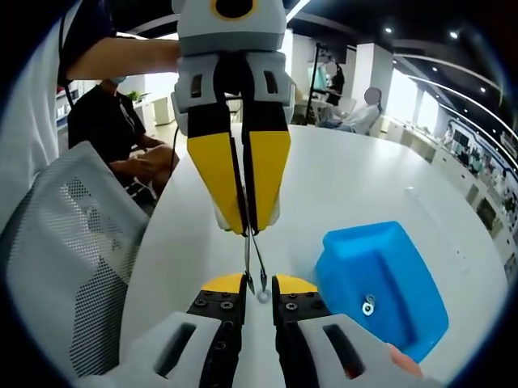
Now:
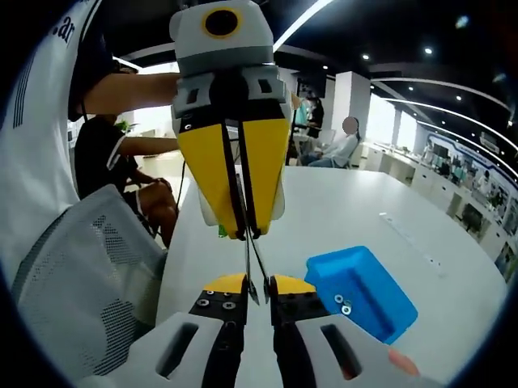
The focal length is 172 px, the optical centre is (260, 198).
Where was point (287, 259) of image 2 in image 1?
[300, 231]
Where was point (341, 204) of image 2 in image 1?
[365, 172]
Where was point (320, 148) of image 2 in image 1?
[340, 116]
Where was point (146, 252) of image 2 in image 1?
[129, 221]
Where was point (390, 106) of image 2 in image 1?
[412, 83]
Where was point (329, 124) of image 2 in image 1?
[350, 93]
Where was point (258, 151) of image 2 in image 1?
moved
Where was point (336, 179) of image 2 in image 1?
[358, 146]
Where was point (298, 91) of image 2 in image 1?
[316, 56]
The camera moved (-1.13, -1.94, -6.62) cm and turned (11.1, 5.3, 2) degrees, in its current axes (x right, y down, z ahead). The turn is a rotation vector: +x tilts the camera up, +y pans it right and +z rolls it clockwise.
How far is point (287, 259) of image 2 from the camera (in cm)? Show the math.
Same point in image 1: (300, 231)
Lens distortion: small
Corrected for the turn = (300, 231) rotated by (-11.1, -5.3, -2) degrees = (287, 265)
Disparity in y = 265 − 259 = 6 px, too small to triangulate
Depth ≈ 28.9 cm
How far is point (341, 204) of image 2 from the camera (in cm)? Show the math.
Same point in image 1: (365, 172)
Lens distortion: too large to triangulate
Depth ≈ 48.9 cm
